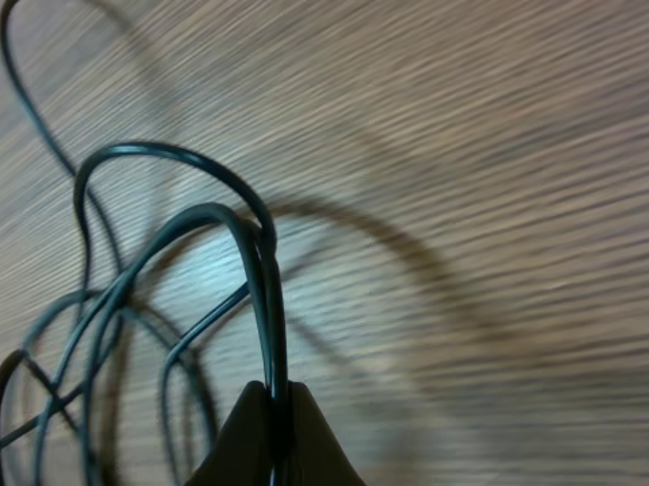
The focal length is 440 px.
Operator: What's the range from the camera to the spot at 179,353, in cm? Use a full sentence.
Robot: The range from the camera to the spot at 179,353 is 15.4 cm.
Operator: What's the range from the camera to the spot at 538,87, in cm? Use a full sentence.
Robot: The range from the camera to the spot at 538,87 is 10.9 cm.
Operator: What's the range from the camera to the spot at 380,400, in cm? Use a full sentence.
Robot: The range from the camera to the spot at 380,400 is 12.5 cm.
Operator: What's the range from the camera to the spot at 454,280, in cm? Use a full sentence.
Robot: The range from the camera to the spot at 454,280 is 11.7 cm.
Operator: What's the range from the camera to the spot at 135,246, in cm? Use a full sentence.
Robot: The range from the camera to the spot at 135,246 is 16.7 cm.
